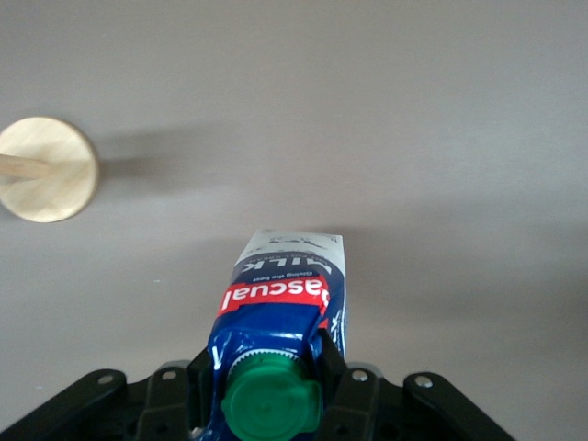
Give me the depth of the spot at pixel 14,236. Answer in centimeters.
roughly 43.6 centimeters

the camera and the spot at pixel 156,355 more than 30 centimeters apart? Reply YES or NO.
YES

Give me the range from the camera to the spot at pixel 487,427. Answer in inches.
roughly 3.4 inches

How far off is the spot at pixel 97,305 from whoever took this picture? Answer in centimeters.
roughly 44.0 centimeters

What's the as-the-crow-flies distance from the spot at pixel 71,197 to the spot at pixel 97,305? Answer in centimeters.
roughly 13.6 centimeters

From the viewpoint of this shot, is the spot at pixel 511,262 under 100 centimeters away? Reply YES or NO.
YES

